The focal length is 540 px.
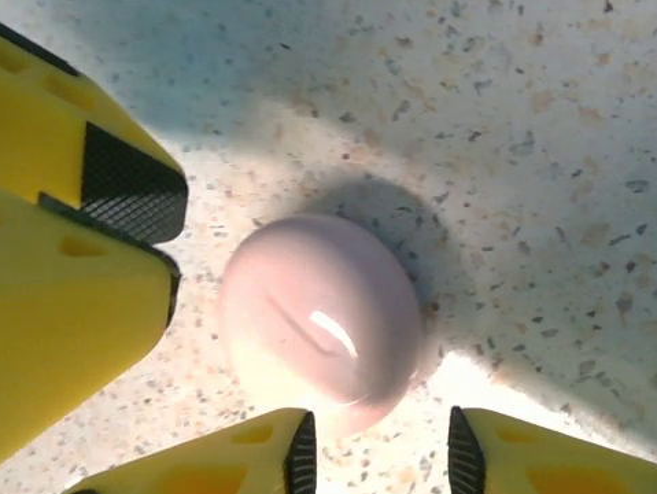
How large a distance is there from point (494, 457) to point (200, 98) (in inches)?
4.56

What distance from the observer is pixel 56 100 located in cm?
10.4

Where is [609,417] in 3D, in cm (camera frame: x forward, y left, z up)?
(9.7, -5.3, -3.2)

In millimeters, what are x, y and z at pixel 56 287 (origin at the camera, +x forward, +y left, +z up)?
(64, 31, -5)

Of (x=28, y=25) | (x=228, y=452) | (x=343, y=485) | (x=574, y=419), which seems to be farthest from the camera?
(x=28, y=25)

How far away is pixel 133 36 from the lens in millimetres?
157

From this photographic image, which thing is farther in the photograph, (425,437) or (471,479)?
(425,437)

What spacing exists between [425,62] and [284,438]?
0.250 feet

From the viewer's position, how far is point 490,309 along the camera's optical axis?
108 mm

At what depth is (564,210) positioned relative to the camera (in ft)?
0.32

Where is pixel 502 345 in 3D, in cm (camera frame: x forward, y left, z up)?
(10.7, -3.6, -2.0)

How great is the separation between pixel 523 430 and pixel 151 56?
0.14 metres

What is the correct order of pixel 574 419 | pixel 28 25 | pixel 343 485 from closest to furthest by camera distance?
pixel 574 419 → pixel 343 485 → pixel 28 25

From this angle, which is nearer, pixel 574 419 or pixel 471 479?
pixel 471 479

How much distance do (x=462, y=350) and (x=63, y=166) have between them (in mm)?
88

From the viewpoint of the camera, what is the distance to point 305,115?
0.13 metres

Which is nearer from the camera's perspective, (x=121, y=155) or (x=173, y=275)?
(x=173, y=275)

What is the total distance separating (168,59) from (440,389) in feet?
0.37

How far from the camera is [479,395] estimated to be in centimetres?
11.2

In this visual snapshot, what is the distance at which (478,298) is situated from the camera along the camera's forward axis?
0.358 feet

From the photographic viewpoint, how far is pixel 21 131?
0.333 ft

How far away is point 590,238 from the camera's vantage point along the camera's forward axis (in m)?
0.10

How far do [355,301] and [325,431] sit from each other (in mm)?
32
